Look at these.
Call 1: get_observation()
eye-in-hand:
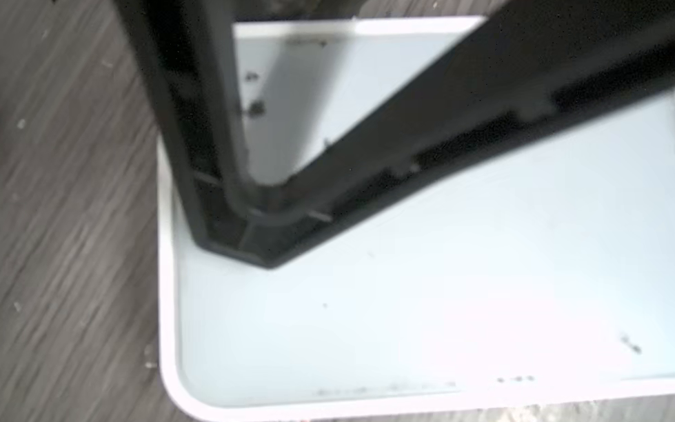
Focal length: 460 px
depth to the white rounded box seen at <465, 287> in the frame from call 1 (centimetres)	9
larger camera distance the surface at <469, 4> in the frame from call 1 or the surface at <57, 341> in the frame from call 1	surface at <469, 4> in the frame from call 1
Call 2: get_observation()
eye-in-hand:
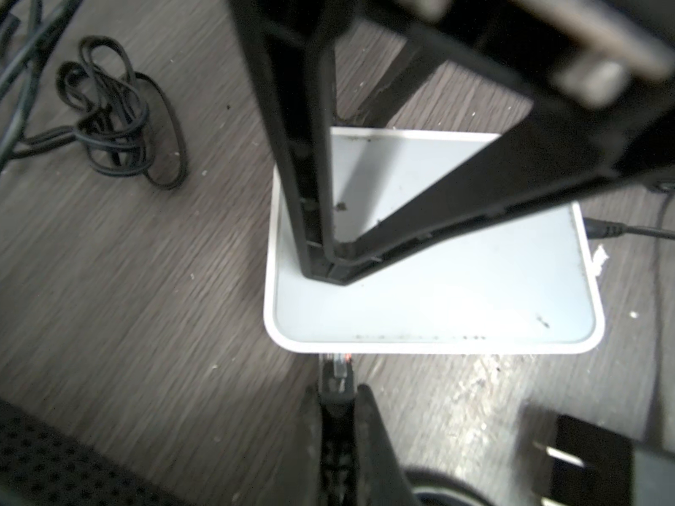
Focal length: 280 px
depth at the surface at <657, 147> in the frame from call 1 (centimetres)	11
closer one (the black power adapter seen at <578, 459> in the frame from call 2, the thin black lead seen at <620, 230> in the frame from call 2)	black power adapter
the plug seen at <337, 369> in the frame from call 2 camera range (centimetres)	9
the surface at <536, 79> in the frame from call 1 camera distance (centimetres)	5
